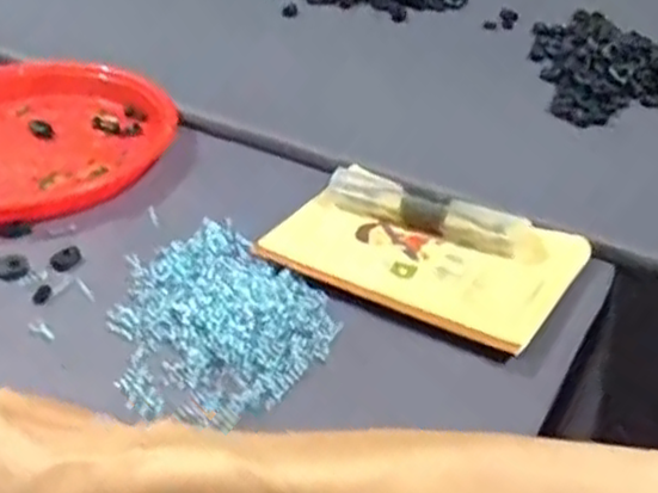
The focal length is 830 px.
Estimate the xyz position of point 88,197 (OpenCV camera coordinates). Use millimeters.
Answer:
(-197, -40, 692)

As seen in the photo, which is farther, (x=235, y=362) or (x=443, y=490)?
(x=235, y=362)

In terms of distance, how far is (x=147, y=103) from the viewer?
0.801 metres

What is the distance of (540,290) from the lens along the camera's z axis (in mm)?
609

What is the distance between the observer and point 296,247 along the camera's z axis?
616 millimetres

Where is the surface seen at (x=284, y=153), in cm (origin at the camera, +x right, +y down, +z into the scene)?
(-4.0, -8.4, 75.4)

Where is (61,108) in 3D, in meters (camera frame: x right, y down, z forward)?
(-0.264, -0.137, 0.833)

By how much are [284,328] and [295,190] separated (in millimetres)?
175

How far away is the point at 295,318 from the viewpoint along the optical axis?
0.564 m

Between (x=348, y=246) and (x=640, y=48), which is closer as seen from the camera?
(x=348, y=246)

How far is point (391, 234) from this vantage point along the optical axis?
0.643m

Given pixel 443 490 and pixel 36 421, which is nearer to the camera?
pixel 443 490

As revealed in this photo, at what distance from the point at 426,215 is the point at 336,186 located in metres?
0.079

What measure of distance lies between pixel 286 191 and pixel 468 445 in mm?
417

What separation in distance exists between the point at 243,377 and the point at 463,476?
24.2cm

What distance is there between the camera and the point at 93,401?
0.510 meters

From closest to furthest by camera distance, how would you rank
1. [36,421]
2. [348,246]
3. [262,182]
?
[36,421], [348,246], [262,182]

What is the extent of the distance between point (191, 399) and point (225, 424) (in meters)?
0.029

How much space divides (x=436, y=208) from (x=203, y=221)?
18.4 cm

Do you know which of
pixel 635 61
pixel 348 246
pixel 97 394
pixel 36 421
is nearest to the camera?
pixel 36 421

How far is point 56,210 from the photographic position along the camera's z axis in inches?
26.80

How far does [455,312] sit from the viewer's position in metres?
0.570

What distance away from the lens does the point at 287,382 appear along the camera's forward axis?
1.688ft
